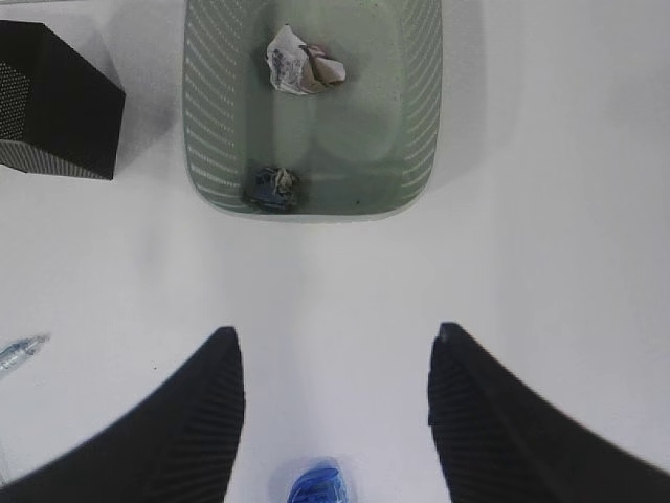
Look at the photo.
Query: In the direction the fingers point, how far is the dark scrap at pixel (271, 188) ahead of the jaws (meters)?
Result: Something like 0.255 meters.
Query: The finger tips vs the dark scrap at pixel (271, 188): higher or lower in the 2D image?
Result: The finger tips are lower in the 2D image.
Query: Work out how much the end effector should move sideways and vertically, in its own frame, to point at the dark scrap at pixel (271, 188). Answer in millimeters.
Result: Move 39 millimeters to the left and 53 millimeters down.
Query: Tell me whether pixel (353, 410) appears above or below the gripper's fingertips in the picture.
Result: Pixel (353, 410) appears below the gripper's fingertips in the picture.
